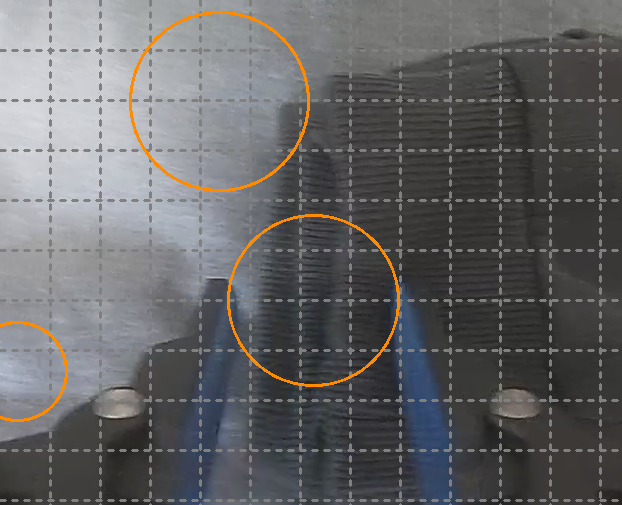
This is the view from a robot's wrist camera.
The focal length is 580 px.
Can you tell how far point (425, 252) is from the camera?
Roughly 12.2 cm from the viewpoint.

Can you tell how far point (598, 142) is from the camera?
Point (598, 142) sits about 12.1 cm away.

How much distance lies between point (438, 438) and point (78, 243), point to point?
~13.2 cm

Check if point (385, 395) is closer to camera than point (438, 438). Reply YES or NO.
NO.

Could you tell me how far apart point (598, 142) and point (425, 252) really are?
I'd say 4.9 cm.

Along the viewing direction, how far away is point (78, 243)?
17.1 cm.

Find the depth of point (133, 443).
Its depth is about 7.5 cm.

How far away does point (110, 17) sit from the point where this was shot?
The depth is 19.3 cm.

